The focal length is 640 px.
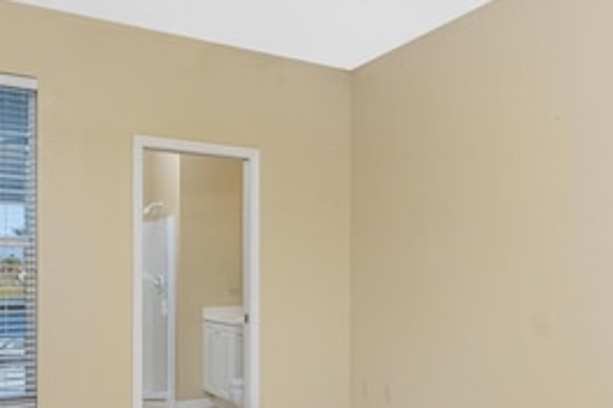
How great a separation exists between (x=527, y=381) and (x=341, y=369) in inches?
68.6

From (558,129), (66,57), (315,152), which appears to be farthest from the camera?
(315,152)

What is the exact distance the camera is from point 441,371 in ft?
13.1

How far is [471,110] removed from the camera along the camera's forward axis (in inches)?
157

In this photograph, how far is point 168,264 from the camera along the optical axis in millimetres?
6184

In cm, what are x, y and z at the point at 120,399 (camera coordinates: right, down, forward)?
(-117, 124, 392)

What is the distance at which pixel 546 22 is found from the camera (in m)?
3.53

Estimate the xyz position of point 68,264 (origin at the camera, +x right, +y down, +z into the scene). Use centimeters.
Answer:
(-143, 38, 387)

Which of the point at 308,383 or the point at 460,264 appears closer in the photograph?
the point at 460,264

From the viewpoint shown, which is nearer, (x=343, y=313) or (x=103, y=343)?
(x=103, y=343)

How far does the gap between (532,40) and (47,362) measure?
10.9 feet

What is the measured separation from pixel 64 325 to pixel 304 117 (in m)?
2.24

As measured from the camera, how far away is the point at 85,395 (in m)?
3.82

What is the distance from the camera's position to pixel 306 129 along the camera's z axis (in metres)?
4.87

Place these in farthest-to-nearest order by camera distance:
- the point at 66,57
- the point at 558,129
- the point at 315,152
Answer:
the point at 315,152, the point at 66,57, the point at 558,129

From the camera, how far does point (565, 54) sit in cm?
340

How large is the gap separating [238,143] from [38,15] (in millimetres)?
1422

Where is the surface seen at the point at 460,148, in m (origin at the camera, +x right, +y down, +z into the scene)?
(0.96, -0.32, 4.04)

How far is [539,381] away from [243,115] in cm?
261

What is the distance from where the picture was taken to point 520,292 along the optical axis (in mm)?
3507

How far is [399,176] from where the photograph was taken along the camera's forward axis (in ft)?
14.9

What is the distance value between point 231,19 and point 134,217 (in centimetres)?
136

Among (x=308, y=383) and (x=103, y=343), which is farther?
(x=308, y=383)
